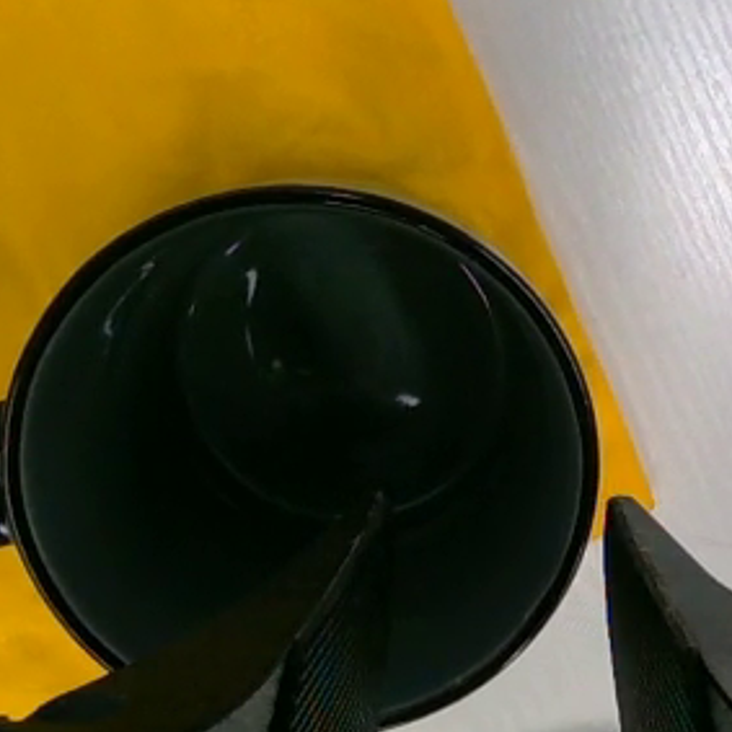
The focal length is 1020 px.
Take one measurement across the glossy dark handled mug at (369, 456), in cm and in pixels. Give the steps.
Physical size ≈ 8.8 cm
Endpoints: (14, 381), (593, 504)
Size in the image = √((593 - 14)² + (504 - 381)²) = 592 px
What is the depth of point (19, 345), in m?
0.228
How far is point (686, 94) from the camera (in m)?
0.227
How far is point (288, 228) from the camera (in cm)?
20.1
